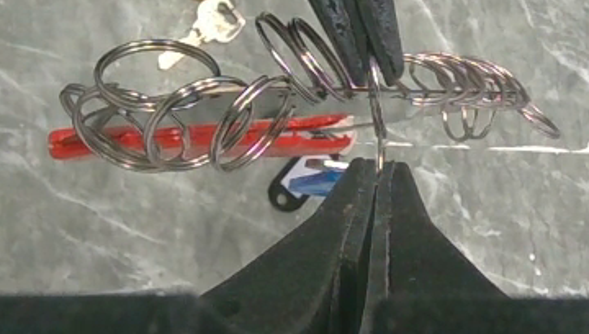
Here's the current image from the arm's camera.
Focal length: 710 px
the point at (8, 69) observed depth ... 36.9 centimeters
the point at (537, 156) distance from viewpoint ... 45.5 centimeters
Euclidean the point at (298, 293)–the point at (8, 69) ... 32.6 centimeters
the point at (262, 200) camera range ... 40.0 centimeters
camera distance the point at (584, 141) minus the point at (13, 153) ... 10.0 centimeters
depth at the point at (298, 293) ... 8.1 centimeters
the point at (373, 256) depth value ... 9.3 centimeters
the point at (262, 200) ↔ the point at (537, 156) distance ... 18.6 centimeters
